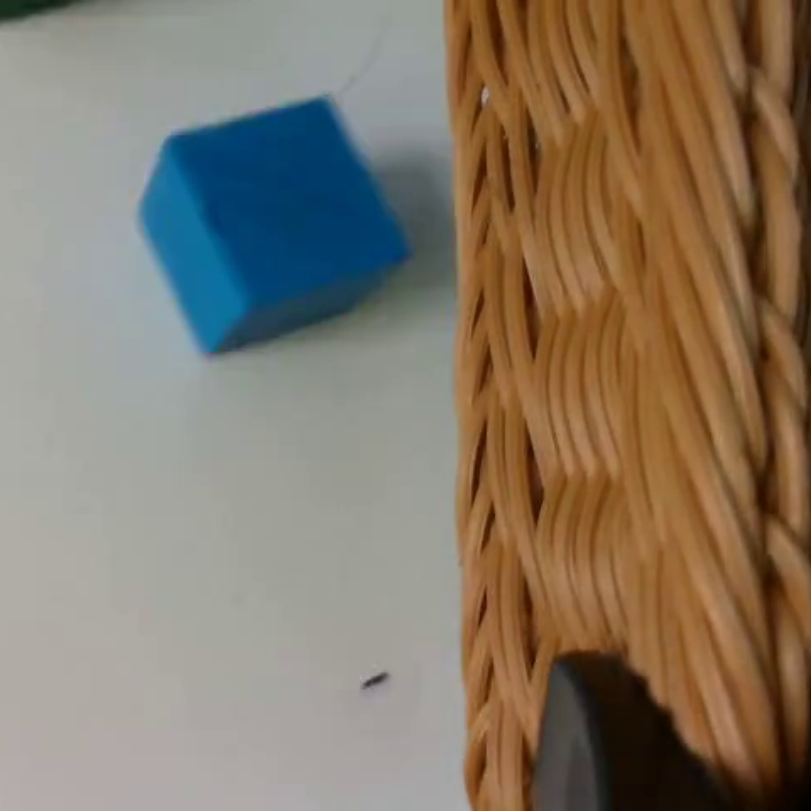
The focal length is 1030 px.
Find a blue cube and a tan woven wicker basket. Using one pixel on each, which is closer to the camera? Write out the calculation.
Blue cube: at (272, 228), depth ≈ 27.4 cm
Tan woven wicker basket: at (678, 482), depth ≈ 9.0 cm
Compare the depths: 9.0 < 27.4
Closer to the camera: tan woven wicker basket
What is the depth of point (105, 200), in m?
0.318
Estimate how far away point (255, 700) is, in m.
0.290
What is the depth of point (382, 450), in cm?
32.2
